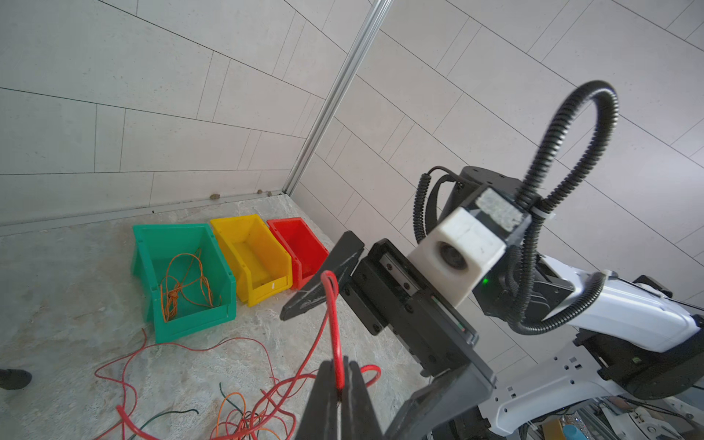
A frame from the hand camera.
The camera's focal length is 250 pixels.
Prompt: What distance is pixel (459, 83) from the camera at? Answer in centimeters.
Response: 62.0 centimeters

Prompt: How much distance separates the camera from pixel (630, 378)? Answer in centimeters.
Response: 31.6 centimeters

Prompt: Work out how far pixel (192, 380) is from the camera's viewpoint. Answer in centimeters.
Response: 36.5 centimeters

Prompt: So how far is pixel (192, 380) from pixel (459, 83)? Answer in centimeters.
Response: 80.2 centimeters

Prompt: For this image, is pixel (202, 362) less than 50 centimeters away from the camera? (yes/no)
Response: Yes

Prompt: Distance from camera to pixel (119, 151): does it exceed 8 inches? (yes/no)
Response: Yes

